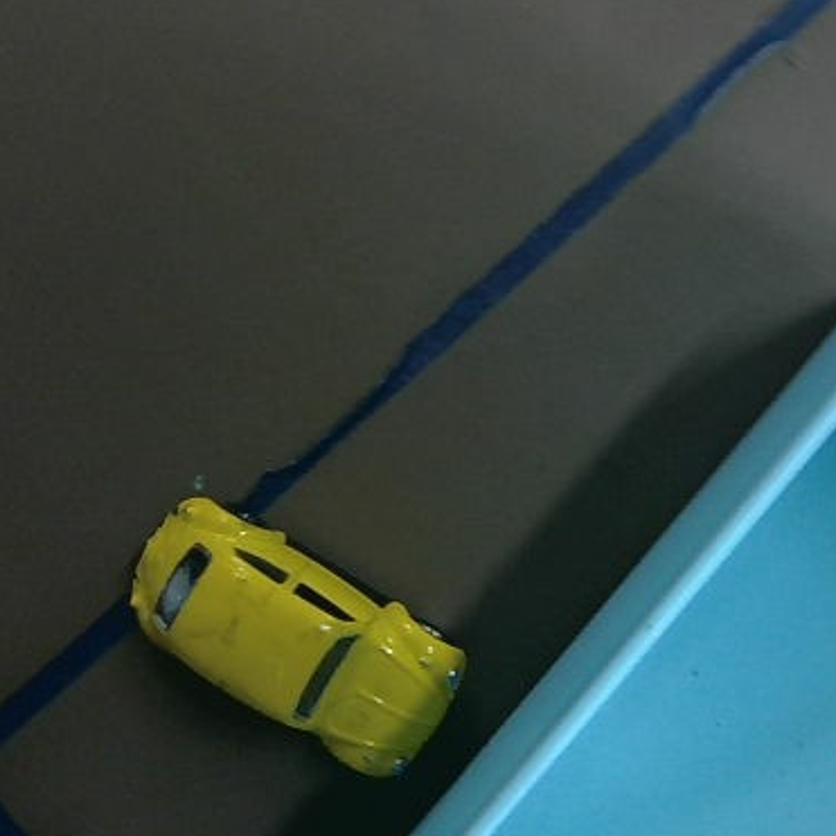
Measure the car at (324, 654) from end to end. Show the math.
Actual size ≈ 10.6 cm
Opposite edges: (144, 546), (437, 723)
Size in pixels = √((437 − 144)² + (723 − 546)²) = 342 px
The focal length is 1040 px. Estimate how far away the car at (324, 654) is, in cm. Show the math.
Distance from the camera = focal length × actual size ÷ size in pixels = 1040 × 10.6 ÷ 342 = 32.2 cm
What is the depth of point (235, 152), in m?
0.348
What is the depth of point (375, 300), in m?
0.344
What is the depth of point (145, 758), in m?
0.341
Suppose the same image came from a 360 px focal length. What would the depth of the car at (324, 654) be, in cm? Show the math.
Distance from the camera = focal length × actual size ÷ size in pixels = 360 × 10.6 ÷ 342 = 11.2 cm
